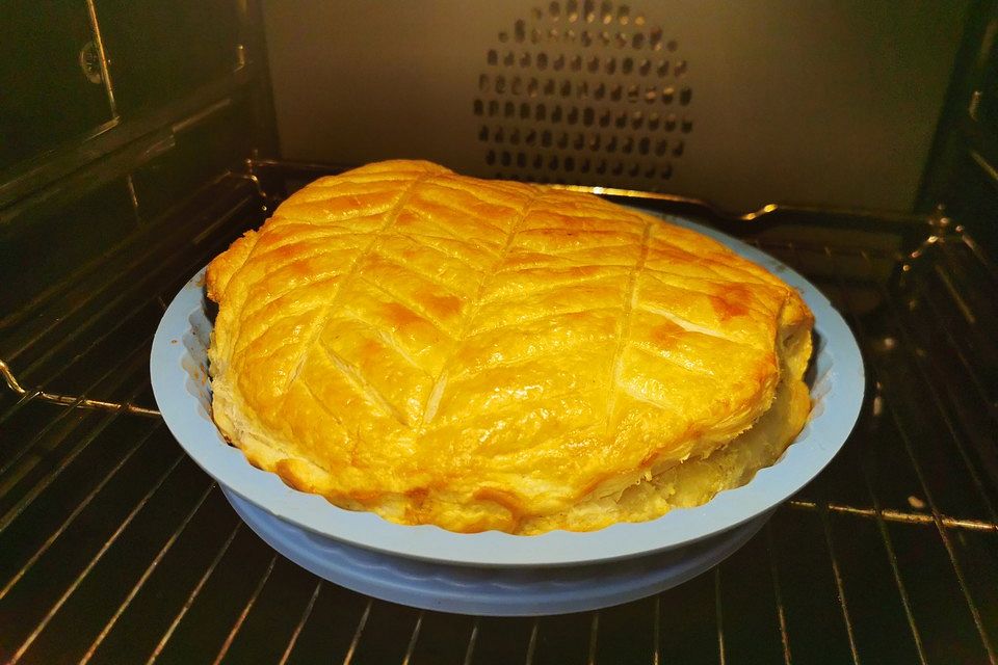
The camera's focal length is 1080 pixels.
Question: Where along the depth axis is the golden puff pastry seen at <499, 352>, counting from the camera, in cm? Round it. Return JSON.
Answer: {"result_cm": 42}

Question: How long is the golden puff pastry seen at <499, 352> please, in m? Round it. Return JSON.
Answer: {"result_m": 0.24}

